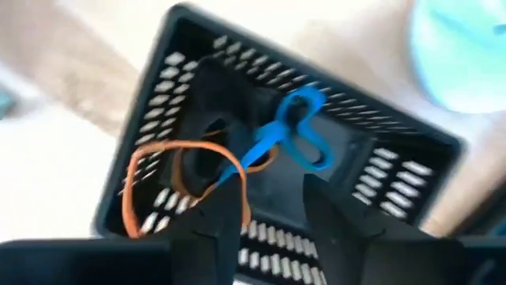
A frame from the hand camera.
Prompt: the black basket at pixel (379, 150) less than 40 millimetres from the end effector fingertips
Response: No.

